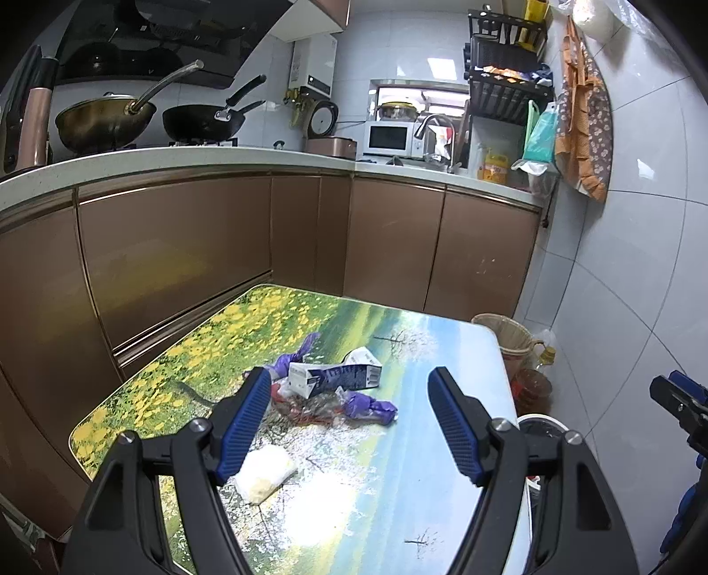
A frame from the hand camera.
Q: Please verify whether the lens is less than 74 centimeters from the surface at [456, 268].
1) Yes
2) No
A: 2
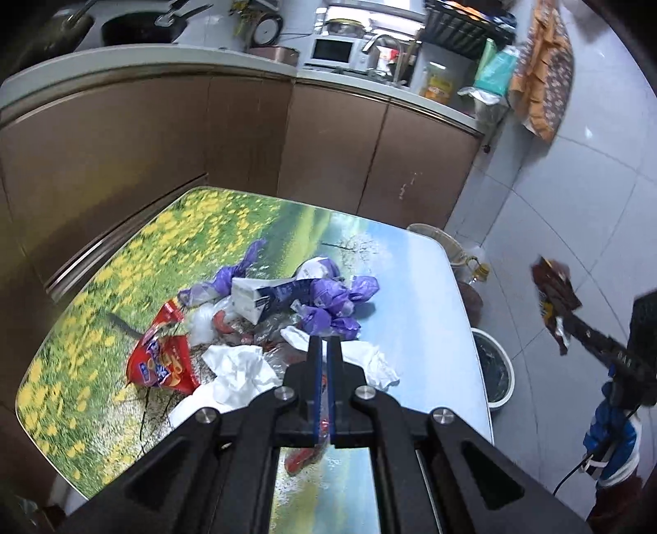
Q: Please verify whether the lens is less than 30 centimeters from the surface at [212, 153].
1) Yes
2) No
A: 2
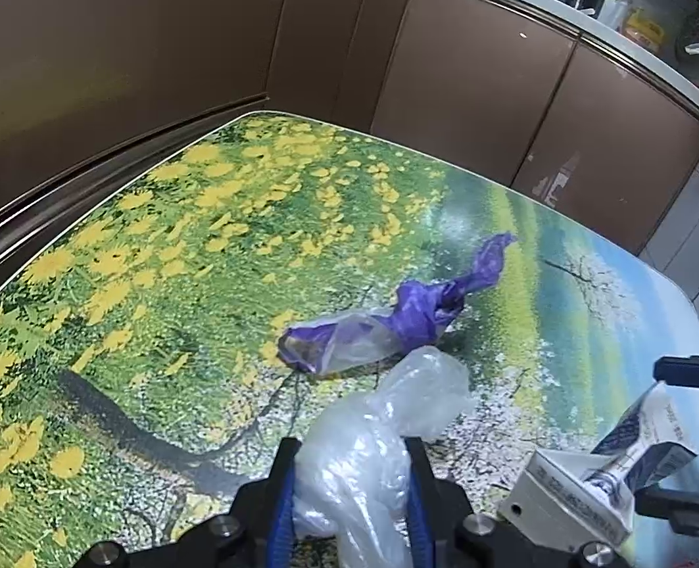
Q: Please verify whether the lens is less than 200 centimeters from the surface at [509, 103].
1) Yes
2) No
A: 1
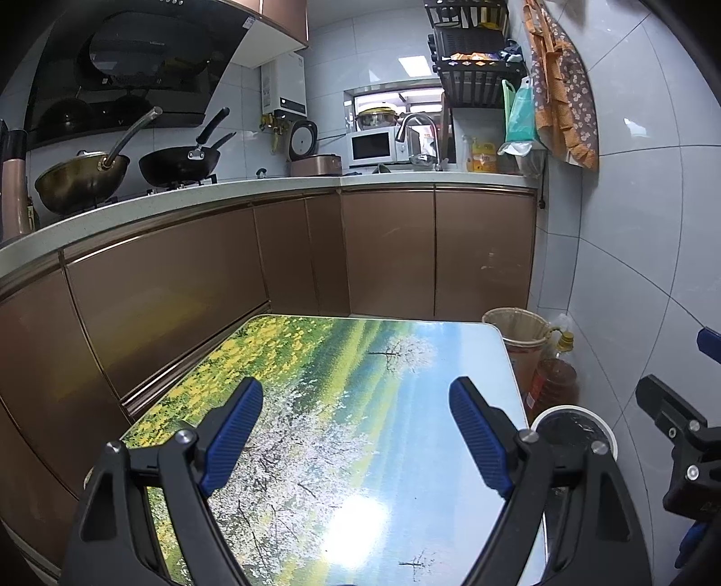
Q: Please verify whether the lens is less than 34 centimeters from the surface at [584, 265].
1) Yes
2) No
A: 2
